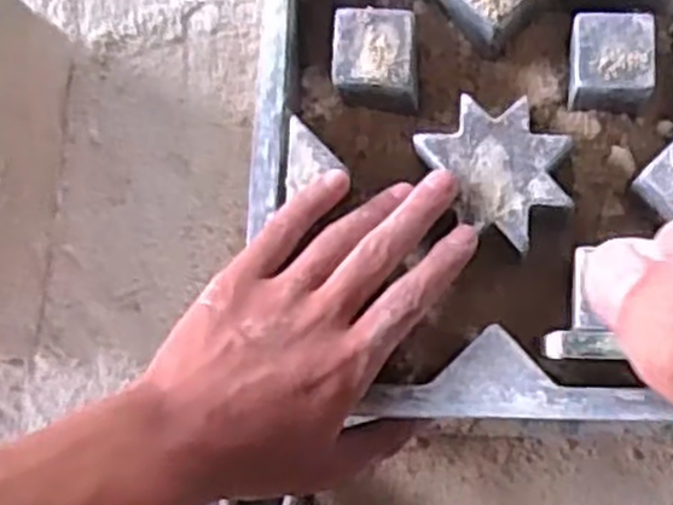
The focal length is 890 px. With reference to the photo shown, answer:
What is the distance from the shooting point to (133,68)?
59.0cm

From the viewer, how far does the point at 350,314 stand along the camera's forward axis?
39.6 cm

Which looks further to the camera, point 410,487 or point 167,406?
point 410,487

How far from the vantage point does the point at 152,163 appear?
58.1 centimetres

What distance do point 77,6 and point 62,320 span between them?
199mm

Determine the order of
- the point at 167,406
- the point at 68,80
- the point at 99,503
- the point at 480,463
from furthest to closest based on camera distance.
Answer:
the point at 68,80 → the point at 480,463 → the point at 167,406 → the point at 99,503

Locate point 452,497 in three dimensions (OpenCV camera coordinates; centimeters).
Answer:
(6.9, 14.3, 53.1)

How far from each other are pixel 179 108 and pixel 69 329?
14.9 centimetres

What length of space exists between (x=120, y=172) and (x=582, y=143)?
0.292 meters

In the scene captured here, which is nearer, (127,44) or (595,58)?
(595,58)

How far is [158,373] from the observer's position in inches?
15.69

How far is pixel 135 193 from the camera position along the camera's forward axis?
581mm

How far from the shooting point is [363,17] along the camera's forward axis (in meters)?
0.434

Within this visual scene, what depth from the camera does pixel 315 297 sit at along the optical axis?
396 mm

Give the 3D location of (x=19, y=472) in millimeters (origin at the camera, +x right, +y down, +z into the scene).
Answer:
(-104, 73, 327)

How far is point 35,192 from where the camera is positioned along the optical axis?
0.560m

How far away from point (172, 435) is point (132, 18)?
319mm

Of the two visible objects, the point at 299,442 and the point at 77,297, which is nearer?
the point at 299,442

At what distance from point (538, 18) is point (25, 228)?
12.49 inches

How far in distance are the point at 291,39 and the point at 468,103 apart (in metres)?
0.093

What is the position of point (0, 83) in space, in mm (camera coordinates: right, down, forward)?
(-179, -93, 517)

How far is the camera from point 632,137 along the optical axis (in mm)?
450

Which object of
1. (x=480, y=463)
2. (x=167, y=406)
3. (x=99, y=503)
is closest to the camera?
(x=99, y=503)
